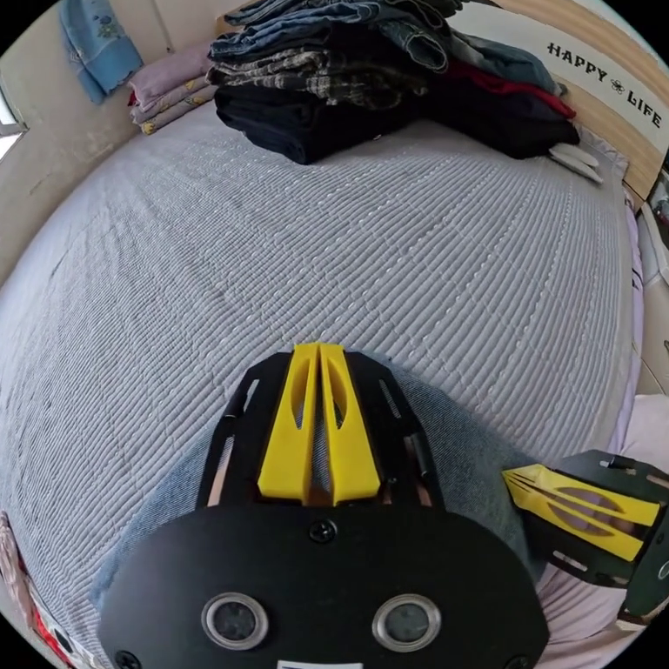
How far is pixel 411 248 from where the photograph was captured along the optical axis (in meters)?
0.237

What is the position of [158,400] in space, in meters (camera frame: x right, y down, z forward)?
(-0.175, 0.065, 0.201)

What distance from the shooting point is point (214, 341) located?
0.221m

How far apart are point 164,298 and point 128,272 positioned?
0.423ft

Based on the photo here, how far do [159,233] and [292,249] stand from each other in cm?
26.0

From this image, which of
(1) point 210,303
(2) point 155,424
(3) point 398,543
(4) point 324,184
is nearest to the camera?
(3) point 398,543

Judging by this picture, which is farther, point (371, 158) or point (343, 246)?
point (371, 158)

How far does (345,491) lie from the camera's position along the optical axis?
0.198 ft

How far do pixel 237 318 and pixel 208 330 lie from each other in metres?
0.034

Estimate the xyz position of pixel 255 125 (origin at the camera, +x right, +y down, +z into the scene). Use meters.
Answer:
(-0.143, -0.387, 0.342)

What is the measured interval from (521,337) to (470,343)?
5.5cm

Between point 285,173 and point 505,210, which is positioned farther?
point 285,173

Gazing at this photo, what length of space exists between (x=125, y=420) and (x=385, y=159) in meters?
0.488

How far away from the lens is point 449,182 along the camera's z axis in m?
0.283

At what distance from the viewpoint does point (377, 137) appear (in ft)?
1.164

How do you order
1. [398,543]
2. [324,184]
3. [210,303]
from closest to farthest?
[398,543]
[210,303]
[324,184]

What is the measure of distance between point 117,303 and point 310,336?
30.9cm

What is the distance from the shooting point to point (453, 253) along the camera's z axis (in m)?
0.228

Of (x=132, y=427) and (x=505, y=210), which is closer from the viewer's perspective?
(x=132, y=427)

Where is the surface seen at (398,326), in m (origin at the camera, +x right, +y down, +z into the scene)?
(0.053, -0.007, 0.202)

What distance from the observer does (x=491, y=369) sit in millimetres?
175

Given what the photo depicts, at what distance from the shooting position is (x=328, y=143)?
32.3cm

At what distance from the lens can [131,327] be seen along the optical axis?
247mm
